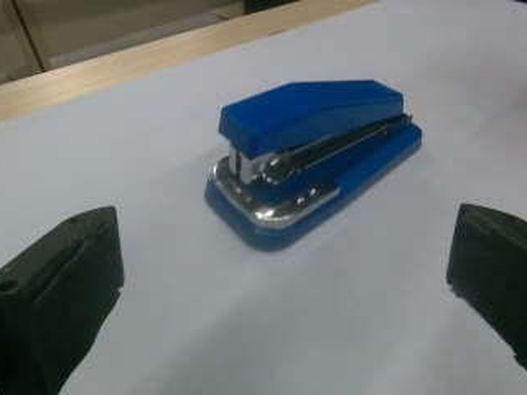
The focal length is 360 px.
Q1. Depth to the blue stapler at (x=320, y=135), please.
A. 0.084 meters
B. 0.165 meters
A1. B

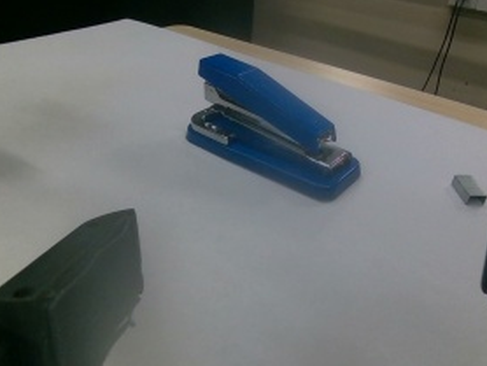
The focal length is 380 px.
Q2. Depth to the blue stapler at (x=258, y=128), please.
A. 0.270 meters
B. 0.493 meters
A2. A

